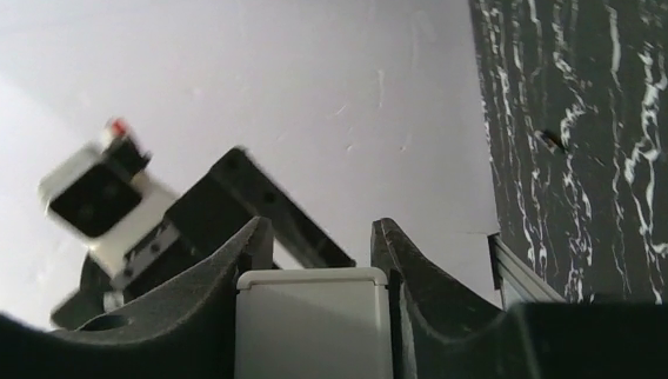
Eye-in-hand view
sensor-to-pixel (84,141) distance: 75.9 centimetres.
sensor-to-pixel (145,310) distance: 8.2 centimetres.
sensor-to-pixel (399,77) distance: 75.1 centimetres.
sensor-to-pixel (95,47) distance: 72.6 centimetres.
